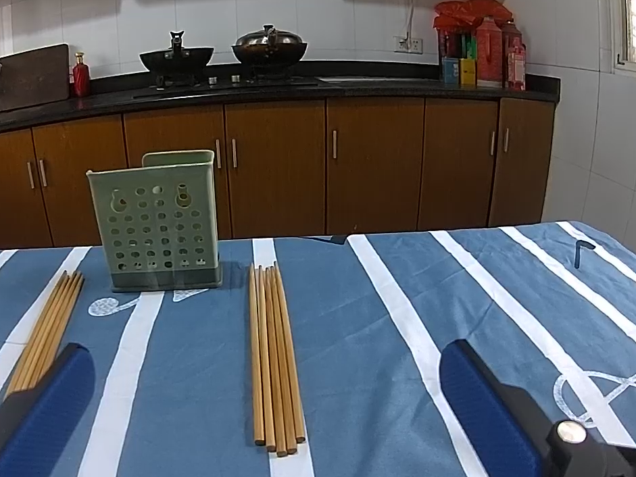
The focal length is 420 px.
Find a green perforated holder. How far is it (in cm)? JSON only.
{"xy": [153, 210], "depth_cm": 42.1}
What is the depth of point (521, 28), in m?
1.715
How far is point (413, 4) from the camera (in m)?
1.891
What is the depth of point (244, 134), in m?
1.507
